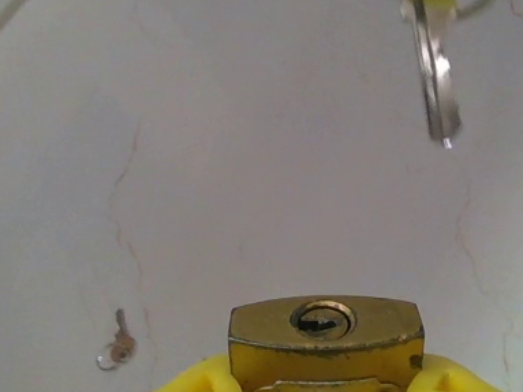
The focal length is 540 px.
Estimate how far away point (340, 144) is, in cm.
29.7
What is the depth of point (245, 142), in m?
0.319
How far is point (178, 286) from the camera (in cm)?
28.6
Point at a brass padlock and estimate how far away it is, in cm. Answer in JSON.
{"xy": [322, 365], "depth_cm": 8.0}
